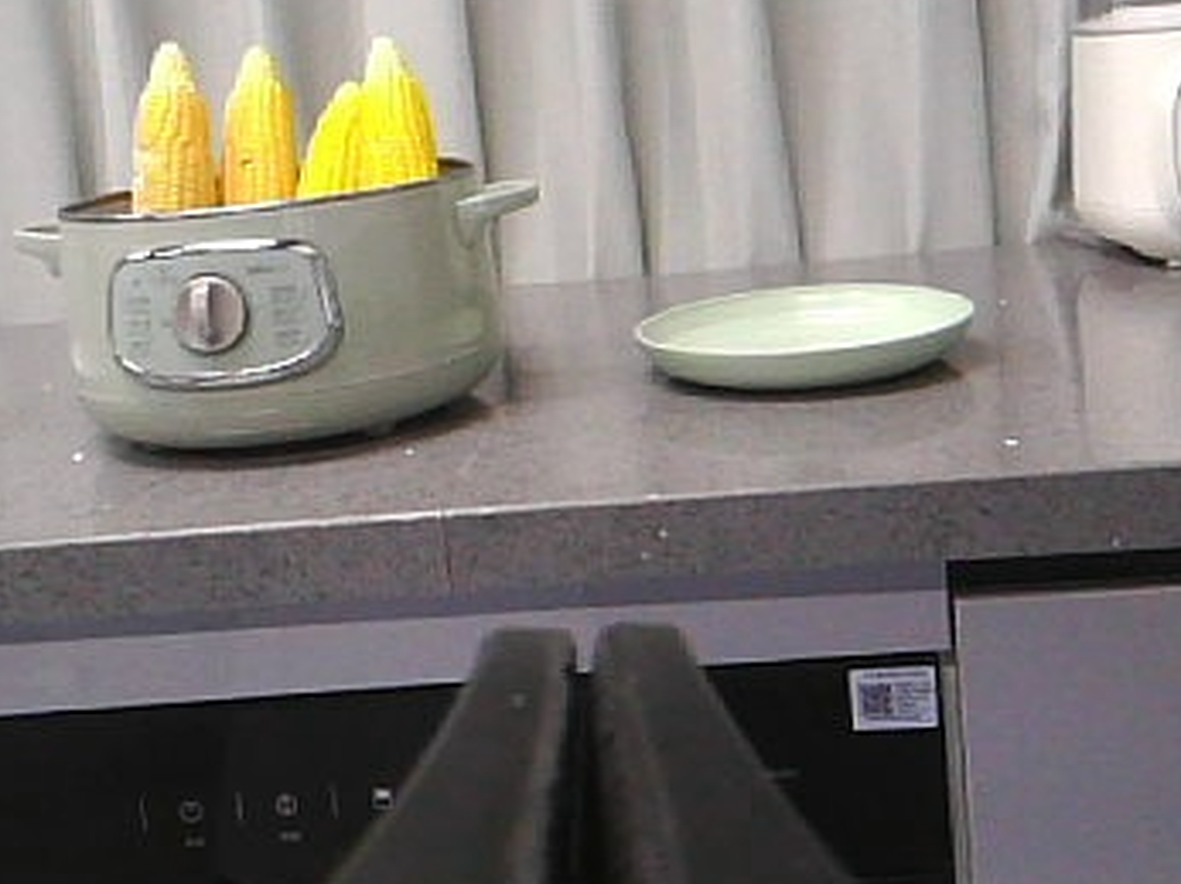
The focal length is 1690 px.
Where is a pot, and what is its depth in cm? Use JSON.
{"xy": [325, 315], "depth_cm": 89.1}
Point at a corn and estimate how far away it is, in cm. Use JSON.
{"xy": [257, 110], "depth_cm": 104.0}
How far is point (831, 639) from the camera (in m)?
0.783
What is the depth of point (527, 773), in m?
0.080
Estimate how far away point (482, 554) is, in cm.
77.8
